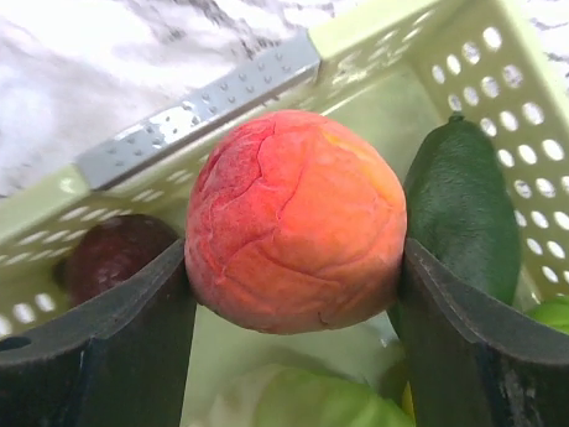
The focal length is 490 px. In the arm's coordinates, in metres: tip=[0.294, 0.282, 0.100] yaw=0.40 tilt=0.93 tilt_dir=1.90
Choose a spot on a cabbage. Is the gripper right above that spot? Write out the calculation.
Cabbage: pixel (286, 423)
Where the gripper would land: (301, 252)
Offset right in the picture: about -0.005 m
Offset up in the picture: about -0.058 m
Picture right, in the arm's axes = (cos(yaw), sin(yaw)) = (cos(0.40), sin(0.40)) = (0.921, 0.389)
Picture up, in the arm's axes = (-sin(yaw), cos(yaw)) = (-0.389, 0.921)
Move = offset right * picture right + offset up * picture up = -0.005 * (0.921, 0.389) + (-0.058) * (-0.389, 0.921) = (0.018, -0.055) m
New position = tip + move = (0.294, 0.282) + (0.018, -0.055) = (0.312, 0.227) m
Length of the move = sqrt(0.018^2 + (-0.055)^2) = 0.058 m
Lined up (within 0.02 m)? 0.058 >= 0.02, so no
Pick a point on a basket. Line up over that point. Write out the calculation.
Basket: pixel (443, 43)
Where the gripper would land: (301, 252)
Offset right in the picture: about 0.060 m
Offset up in the picture: about 0.081 m
Picture right, in the arm's axes = (cos(yaw), sin(yaw)) = (cos(0.40), sin(0.40)) = (0.921, 0.389)
Picture up, in the arm's axes = (-sin(yaw), cos(yaw)) = (-0.389, 0.921)
Move = offset right * picture right + offset up * picture up = 0.060 * (0.921, 0.389) + 0.081 * (-0.389, 0.921) = (0.024, 0.098) m
New position = tip + move = (0.294, 0.282) + (0.024, 0.098) = (0.318, 0.380) m
Length of the move = sqrt(0.024^2 + 0.098^2) = 0.101 m
Lined up to begin with (within 0.02 m)? 0.101 >= 0.02, so no
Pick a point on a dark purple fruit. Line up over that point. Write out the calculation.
Dark purple fruit: pixel (121, 244)
Where the gripper would land: (301, 252)
Offset right in the picture: about -0.064 m
Offset up in the picture: about 0.002 m
Picture right, in the arm's axes = (cos(yaw), sin(yaw)) = (cos(0.40), sin(0.40)) = (0.921, 0.389)
Picture up, in the arm's axes = (-sin(yaw), cos(yaw)) = (-0.389, 0.921)
Move = offset right * picture right + offset up * picture up = -0.064 * (0.921, 0.389) + 0.002 * (-0.389, 0.921) = (-0.060, -0.023) m
New position = tip + move = (0.294, 0.282) + (-0.060, -0.023) = (0.234, 0.259) m
Length of the move = sqrt((-0.060)^2 + (-0.023)^2) = 0.064 m
Lined up to begin with (within 0.02 m)? 0.064 >= 0.02, so no
